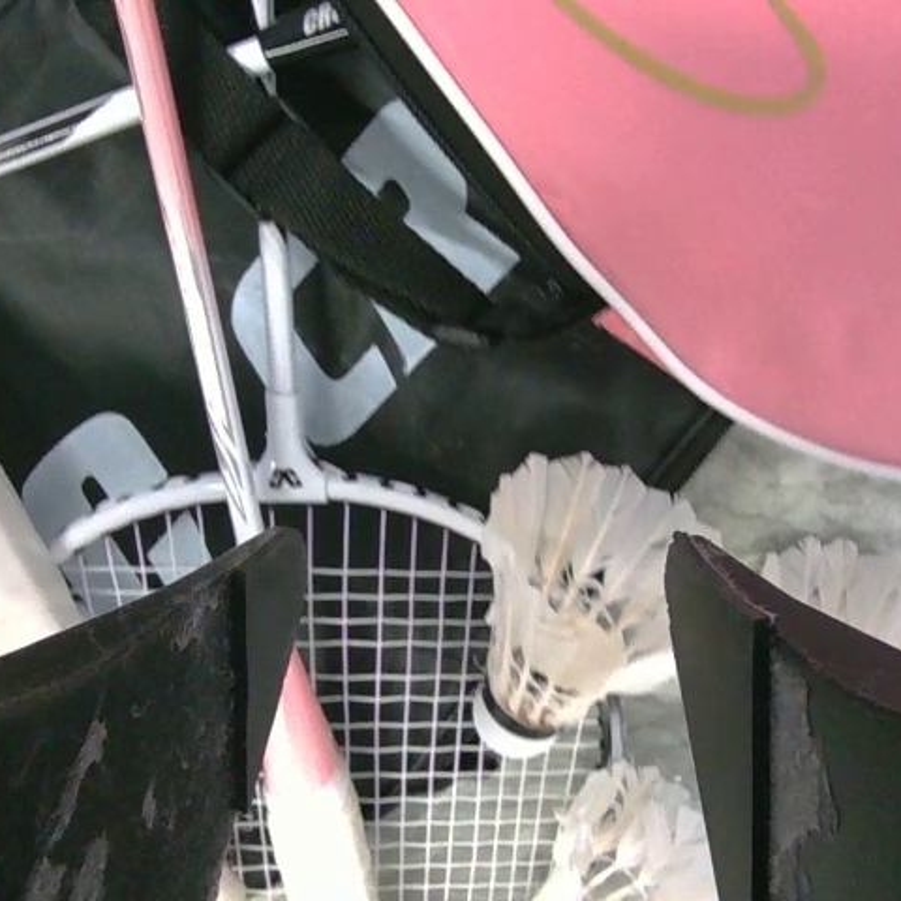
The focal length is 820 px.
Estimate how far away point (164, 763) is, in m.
0.090
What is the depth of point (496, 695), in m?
0.219
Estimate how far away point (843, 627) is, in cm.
9.5
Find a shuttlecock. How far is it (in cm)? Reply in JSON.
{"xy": [580, 526], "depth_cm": 19.7}
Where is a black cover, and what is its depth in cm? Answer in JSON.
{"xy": [17, 280], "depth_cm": 20.2}
